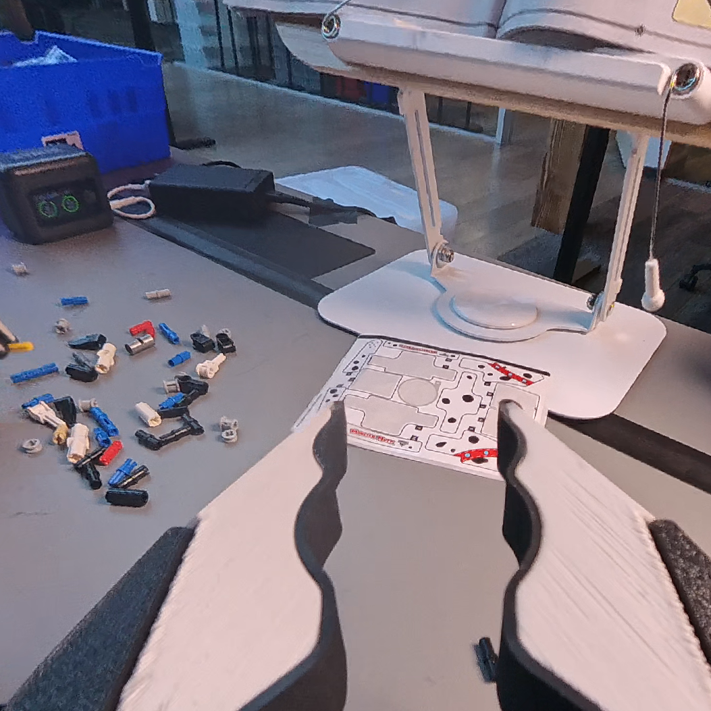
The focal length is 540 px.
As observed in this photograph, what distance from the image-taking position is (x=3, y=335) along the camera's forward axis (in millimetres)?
315

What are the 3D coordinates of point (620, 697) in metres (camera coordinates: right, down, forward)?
(0.032, 0.041, 0.055)

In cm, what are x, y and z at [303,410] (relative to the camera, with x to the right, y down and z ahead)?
(-2.7, 3.7, 31.9)

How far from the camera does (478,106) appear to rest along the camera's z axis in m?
4.737

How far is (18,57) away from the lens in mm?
795

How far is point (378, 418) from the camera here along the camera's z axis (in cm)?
30.5

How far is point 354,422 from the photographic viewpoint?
0.994 ft

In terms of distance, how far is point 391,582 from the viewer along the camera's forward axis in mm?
214

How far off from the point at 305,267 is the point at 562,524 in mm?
422

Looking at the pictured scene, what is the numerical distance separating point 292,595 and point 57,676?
0.030 metres

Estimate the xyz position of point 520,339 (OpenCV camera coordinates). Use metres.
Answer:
(0.117, -0.006, 0.375)

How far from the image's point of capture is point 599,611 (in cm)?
6.7

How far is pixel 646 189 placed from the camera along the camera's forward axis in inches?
124.74

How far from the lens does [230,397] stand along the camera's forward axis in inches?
13.04
